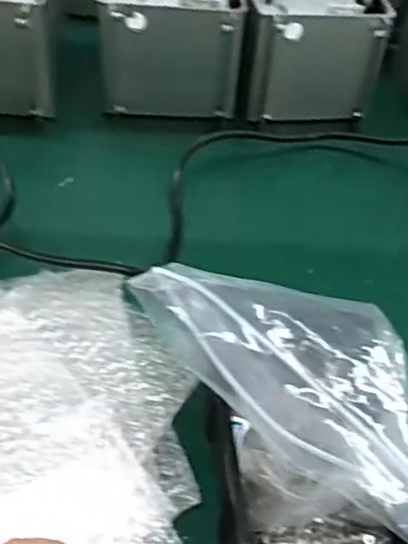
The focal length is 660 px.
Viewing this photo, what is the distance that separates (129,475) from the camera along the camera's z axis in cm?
35.7

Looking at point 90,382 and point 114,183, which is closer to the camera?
point 90,382

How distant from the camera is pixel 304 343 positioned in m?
0.280

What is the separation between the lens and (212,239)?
1.819ft

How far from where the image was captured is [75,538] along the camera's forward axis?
1.137 ft

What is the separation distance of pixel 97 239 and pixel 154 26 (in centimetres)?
20.7

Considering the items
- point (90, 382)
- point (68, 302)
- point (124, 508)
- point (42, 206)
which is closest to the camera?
point (124, 508)

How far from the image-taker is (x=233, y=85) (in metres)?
0.643

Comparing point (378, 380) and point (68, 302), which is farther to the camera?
point (68, 302)

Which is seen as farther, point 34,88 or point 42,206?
point 34,88

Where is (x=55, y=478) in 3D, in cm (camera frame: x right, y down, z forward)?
(-8.3, 11.5, 35.9)

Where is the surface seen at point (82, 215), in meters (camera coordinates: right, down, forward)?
(-0.098, -0.044, 0.552)

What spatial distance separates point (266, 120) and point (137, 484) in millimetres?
416

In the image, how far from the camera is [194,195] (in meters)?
0.583

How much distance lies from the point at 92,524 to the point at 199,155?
36.0 cm

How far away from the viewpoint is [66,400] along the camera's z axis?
395 millimetres

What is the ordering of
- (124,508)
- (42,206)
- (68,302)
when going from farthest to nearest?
(42,206) → (68,302) → (124,508)

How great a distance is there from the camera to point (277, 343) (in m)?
0.283

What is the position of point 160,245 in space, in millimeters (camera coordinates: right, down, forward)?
(-34, -19, 535)

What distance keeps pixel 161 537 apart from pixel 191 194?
0.318 metres

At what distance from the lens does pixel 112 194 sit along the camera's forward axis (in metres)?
0.578

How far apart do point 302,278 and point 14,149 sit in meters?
0.278

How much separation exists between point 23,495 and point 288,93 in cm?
44.9
